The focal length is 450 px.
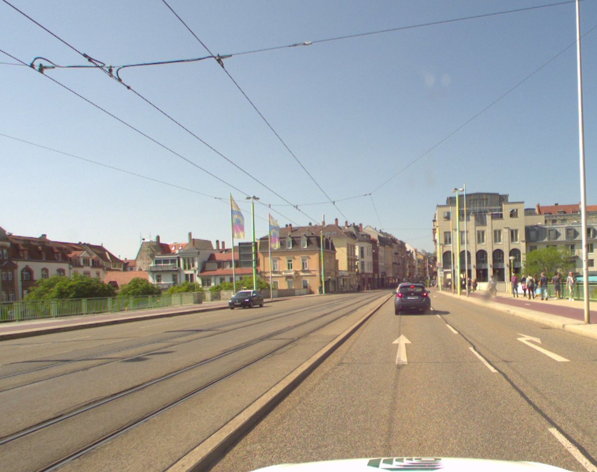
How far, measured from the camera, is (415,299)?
2042 cm

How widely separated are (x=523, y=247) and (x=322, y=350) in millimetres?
72253

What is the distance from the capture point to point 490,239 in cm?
7307

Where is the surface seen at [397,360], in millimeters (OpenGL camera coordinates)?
(1930, -2390, -8464)

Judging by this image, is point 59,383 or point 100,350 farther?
point 100,350

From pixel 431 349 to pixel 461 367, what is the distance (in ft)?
7.39

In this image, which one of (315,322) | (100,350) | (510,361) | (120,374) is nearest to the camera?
(510,361)

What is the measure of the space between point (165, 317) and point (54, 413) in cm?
2473

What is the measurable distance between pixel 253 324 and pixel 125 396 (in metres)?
12.0

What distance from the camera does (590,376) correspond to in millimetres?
6076

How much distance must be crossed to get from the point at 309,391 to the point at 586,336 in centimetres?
846

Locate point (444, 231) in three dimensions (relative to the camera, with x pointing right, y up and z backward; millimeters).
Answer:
(25321, 944, -75622)

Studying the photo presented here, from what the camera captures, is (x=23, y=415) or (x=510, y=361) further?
(x=510, y=361)

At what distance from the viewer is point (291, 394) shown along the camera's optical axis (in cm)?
630

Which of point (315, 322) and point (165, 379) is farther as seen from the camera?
point (315, 322)

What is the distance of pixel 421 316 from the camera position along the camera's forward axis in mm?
19388

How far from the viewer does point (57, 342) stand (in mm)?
16676

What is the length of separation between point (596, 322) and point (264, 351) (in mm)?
9601

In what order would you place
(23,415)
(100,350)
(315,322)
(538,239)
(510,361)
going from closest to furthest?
(23,415) → (510,361) → (100,350) → (315,322) → (538,239)

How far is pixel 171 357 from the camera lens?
10128 millimetres

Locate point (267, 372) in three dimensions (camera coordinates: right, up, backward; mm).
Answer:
(-467, -2225, -7558)

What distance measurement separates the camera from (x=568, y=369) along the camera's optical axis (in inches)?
265

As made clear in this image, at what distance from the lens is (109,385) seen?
7.45 metres
